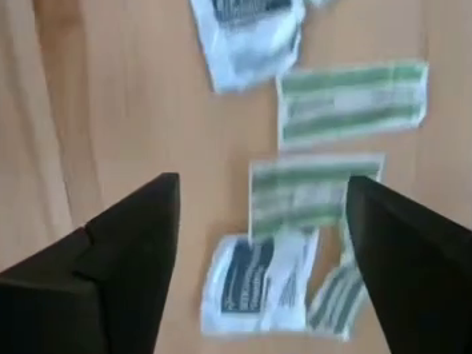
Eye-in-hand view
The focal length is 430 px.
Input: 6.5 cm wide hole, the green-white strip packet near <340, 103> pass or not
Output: yes
